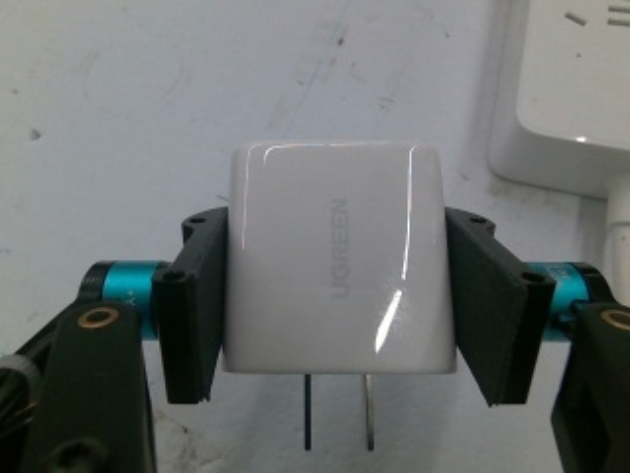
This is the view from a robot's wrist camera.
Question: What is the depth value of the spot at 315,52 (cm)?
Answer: 19.9

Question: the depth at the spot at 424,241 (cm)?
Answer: 7.7

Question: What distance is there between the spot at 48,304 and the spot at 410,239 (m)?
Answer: 0.148

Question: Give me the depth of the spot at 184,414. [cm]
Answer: 14.0

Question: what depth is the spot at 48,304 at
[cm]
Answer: 15.9

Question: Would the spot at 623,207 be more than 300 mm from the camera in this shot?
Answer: no

